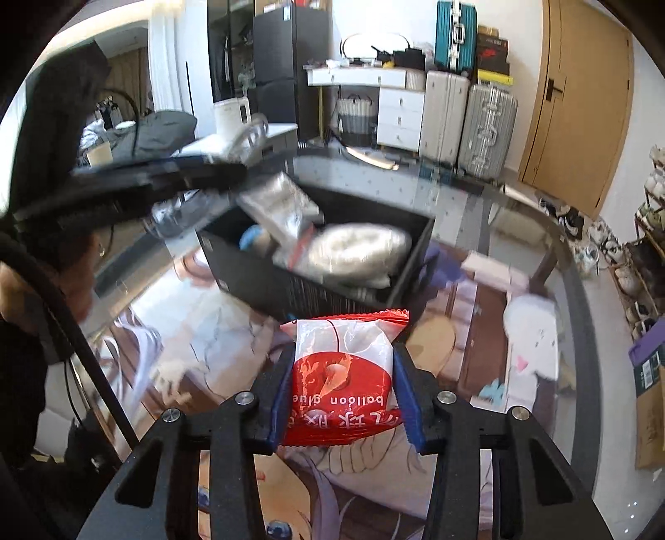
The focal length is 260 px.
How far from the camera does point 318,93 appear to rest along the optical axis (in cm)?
181.7

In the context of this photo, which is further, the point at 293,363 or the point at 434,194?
the point at 434,194

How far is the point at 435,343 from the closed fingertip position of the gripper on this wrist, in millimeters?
111

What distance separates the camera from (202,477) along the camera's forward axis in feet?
0.399

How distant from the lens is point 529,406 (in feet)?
0.523

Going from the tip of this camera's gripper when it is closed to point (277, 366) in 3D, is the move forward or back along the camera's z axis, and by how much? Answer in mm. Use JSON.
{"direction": "back", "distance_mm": 30}

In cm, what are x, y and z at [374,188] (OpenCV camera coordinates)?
(5.5, -18.3, 44.5)

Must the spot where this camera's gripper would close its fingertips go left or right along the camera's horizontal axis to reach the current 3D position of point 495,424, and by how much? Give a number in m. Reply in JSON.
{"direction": "right", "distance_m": 0.049}

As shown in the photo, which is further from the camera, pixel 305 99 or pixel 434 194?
pixel 305 99

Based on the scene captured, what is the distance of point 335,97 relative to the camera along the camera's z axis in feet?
6.362

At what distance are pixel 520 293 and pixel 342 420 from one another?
0.267m

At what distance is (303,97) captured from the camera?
174.3 cm

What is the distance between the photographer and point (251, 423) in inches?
2.71

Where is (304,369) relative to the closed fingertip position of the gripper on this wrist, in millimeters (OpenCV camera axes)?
(-19, -2, -25)

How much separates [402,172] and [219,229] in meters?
0.434

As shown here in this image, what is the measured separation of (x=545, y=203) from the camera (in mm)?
1240

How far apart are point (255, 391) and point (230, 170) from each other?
0.121 m

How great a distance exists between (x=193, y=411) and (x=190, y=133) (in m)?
2.007

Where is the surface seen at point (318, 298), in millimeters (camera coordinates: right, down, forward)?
(-17, 6, 164)

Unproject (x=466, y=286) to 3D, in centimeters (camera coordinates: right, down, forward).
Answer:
(13.1, -0.2, 25.5)

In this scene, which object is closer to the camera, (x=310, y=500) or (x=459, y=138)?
(x=310, y=500)

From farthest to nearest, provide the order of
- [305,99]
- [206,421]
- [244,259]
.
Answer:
[305,99], [244,259], [206,421]

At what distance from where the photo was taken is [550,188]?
1.591 meters

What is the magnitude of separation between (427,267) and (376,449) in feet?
0.462

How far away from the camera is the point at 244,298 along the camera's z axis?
0.741 feet

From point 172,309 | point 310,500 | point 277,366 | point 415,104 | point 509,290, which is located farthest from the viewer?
point 415,104

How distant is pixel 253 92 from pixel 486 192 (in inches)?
98.12
